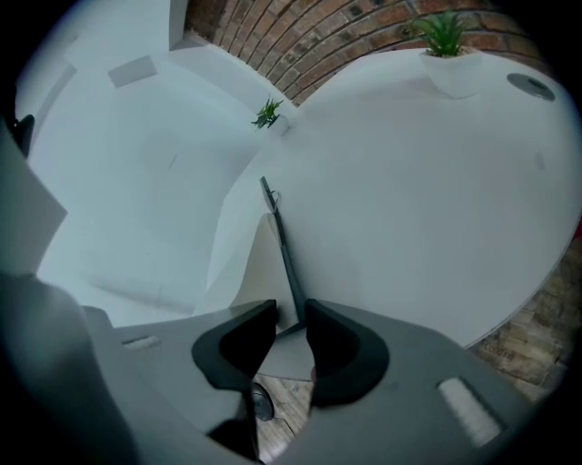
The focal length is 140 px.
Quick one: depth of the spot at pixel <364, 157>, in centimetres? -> 12.4
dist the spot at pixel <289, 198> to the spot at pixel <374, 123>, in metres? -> 0.149
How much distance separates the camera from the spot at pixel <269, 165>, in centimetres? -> 31.0
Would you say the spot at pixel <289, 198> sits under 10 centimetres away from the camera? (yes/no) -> No
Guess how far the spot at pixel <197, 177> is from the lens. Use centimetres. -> 57.9
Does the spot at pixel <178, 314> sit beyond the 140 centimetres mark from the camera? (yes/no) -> No
